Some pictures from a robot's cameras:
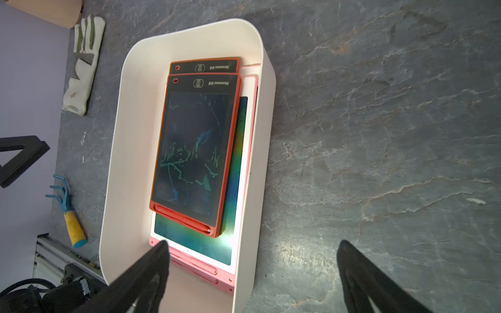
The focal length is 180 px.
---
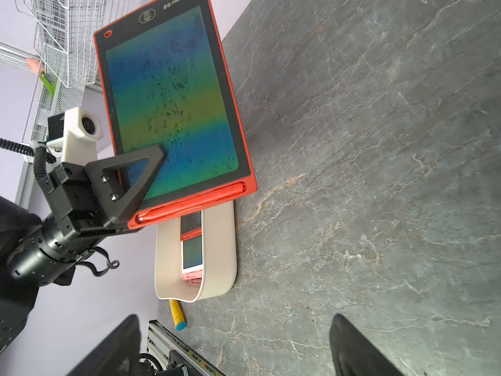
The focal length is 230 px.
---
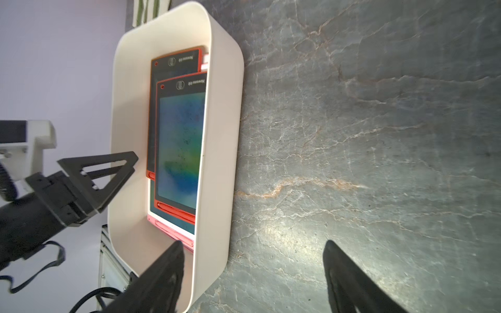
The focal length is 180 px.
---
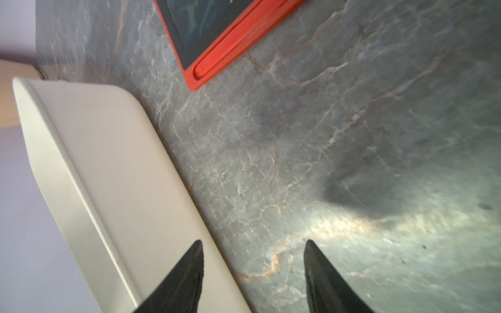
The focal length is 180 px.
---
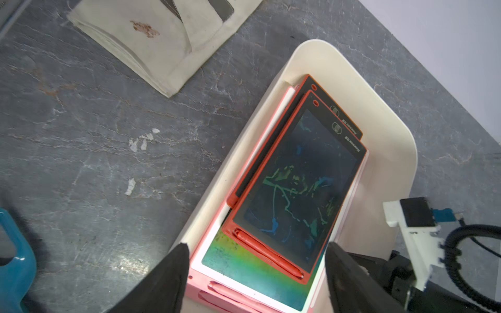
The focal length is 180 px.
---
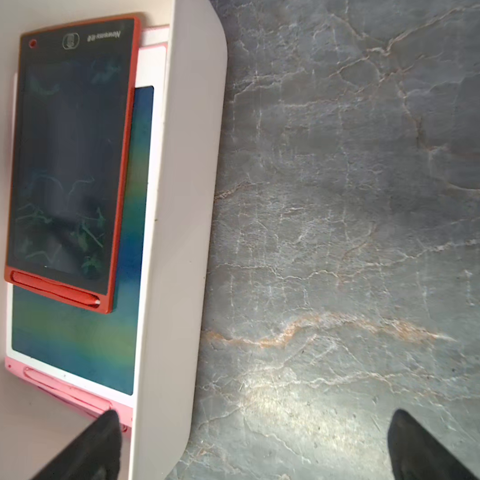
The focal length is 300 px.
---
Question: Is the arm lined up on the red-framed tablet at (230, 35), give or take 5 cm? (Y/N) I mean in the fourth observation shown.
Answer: N

